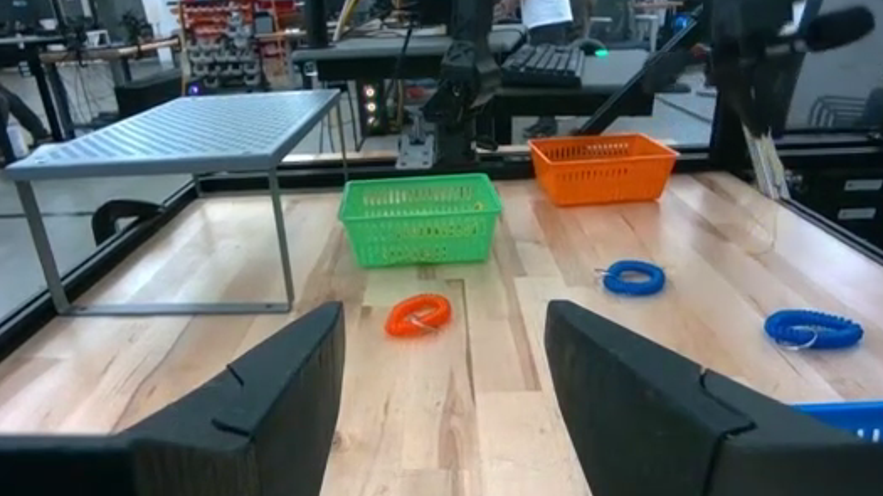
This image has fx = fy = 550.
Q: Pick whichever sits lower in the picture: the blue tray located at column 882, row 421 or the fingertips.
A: the blue tray located at column 882, row 421
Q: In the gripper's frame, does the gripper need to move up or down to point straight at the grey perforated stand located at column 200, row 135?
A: down
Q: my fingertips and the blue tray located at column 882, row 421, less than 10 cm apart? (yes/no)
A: no
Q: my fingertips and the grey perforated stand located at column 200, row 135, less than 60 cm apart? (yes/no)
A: yes
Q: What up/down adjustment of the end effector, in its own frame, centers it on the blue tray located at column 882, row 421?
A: down: 10.5 cm
